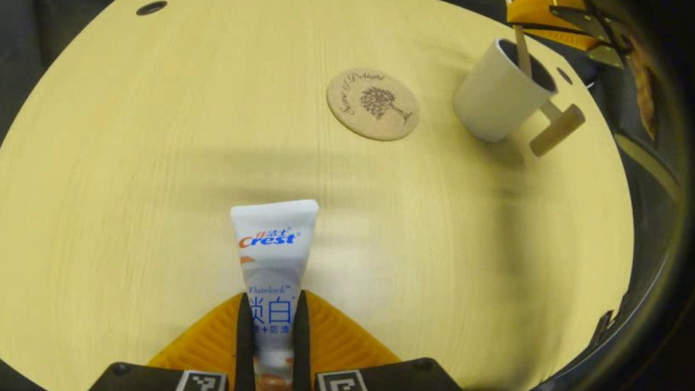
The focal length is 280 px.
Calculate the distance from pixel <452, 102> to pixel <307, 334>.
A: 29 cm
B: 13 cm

A

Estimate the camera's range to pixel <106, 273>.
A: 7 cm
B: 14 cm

B

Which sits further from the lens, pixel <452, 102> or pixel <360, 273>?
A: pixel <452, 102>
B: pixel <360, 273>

A

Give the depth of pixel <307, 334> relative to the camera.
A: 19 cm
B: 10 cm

B

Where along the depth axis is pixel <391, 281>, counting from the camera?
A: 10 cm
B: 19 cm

B

